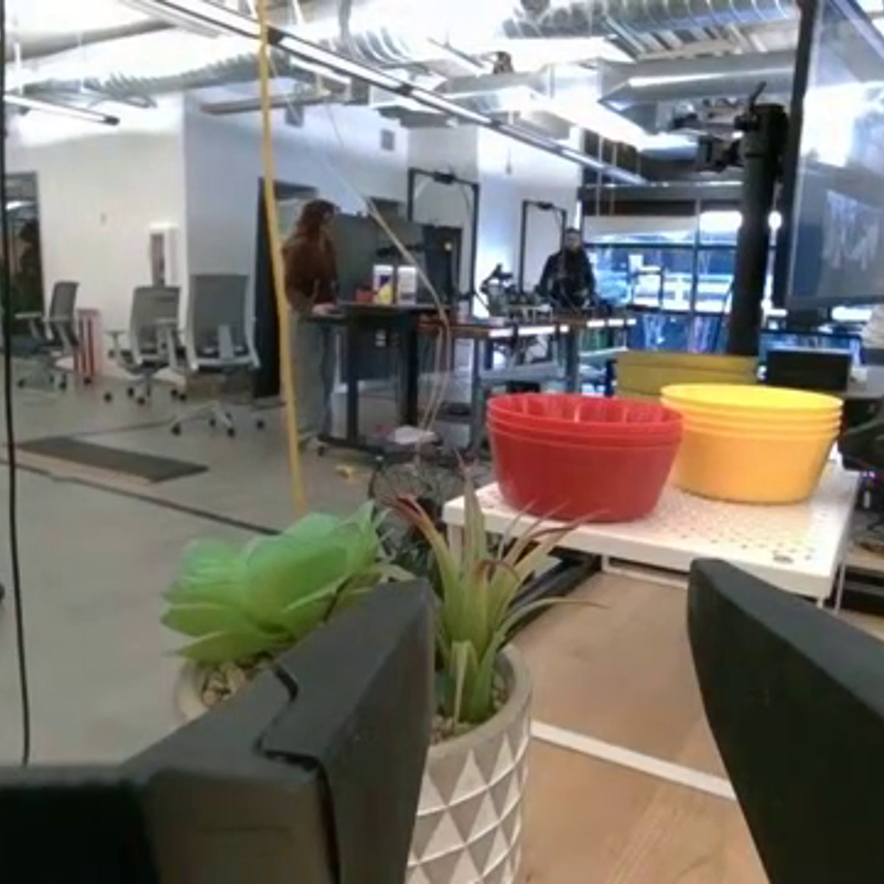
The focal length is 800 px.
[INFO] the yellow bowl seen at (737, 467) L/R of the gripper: right
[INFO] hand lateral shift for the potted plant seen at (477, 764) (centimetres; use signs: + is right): -1.1
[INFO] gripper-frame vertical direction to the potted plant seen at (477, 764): down
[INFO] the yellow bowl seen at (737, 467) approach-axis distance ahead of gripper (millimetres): 370
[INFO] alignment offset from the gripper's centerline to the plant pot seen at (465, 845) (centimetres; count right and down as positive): -1.5, 15.4
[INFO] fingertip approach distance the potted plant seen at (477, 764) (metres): 0.109
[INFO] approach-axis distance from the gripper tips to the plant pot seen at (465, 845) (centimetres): 10.3
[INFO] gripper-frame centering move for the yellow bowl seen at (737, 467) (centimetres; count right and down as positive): 15.0, 12.5
